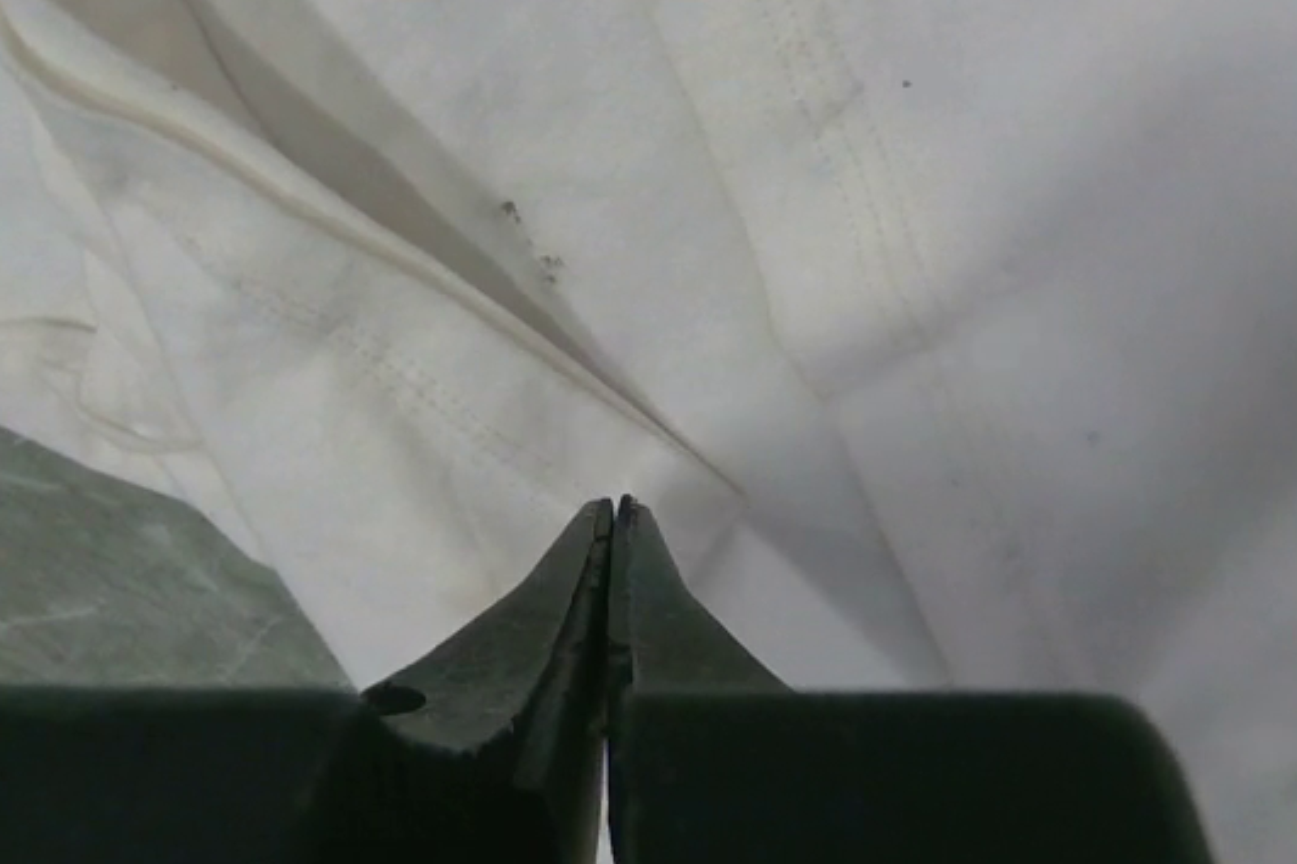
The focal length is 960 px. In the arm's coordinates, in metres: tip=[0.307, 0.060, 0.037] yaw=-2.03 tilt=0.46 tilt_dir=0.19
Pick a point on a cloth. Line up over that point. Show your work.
Cloth: at (899, 203)
Going straight down, the gripper lands at: (644, 473)
Gap right in the picture ≈ 0.036 m
Gap up in the picture ≈ 0.049 m
Picture right, in the arm's axes = (cos(yaw), sin(yaw)) = (cos(-2.03), sin(-2.03)) = (-0.443, -0.896)
Picture up, in the arm's axes = (-sin(yaw), cos(yaw)) = (0.896, -0.443)
Move = gap right * picture right + gap up * picture up = 0.036 * (-0.443, -0.896) + 0.049 * (0.896, -0.443) = (0.028, -0.054) m
Target = tip + move = (0.307, 0.060) + (0.028, -0.054) = (0.335, 0.006) m
Distance to move = sqrt(0.028^2 + (-0.054)^2) = 0.061 m
Lined up to begin with (within 0.02 m)? 0.061 >= 0.02, so no
